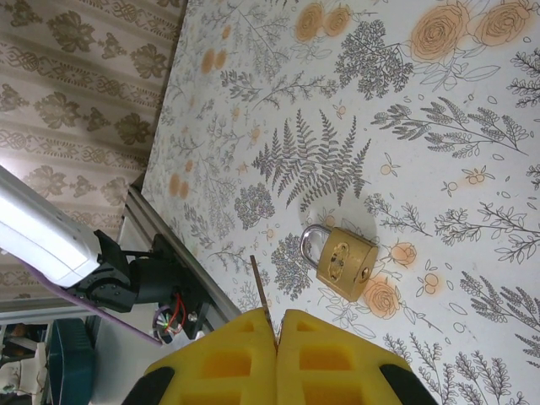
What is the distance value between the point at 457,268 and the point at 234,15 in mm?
431

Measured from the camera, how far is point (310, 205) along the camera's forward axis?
313 mm

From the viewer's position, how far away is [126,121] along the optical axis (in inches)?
26.80

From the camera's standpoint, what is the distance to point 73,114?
2.043ft

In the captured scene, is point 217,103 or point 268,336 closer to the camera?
point 268,336

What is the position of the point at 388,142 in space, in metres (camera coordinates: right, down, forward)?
(0.091, -0.047, 0.257)

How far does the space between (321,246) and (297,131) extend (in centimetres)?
12.1

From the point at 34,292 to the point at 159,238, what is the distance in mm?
373

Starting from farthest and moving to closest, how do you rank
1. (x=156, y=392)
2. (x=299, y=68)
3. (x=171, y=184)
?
(x=171, y=184) → (x=299, y=68) → (x=156, y=392)

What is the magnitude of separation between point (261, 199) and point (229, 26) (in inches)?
10.61

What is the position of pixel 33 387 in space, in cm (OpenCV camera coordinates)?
(-80.5, 62.4, 109.7)

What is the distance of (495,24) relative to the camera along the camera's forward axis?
208mm

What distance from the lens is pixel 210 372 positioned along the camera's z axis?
0.07 metres

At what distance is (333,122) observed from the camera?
301mm

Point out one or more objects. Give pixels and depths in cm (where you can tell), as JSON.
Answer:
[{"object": "brass padlock", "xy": [342, 261], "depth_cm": 25.7}, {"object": "key", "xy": [260, 290]}]

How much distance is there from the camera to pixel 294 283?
318mm

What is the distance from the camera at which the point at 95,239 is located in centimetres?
40.2

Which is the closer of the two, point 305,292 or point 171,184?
point 305,292
